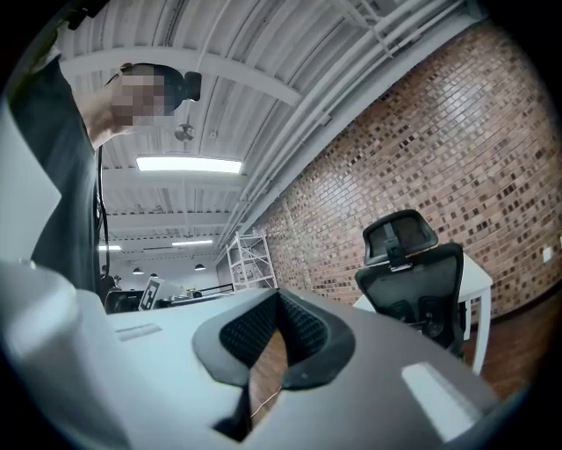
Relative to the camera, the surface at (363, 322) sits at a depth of 5.4 centimeters.
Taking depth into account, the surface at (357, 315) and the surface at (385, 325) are 1.6 centimeters apart.
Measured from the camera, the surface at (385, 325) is 4.8 centimeters away.
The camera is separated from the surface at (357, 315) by 6.1 centimeters.
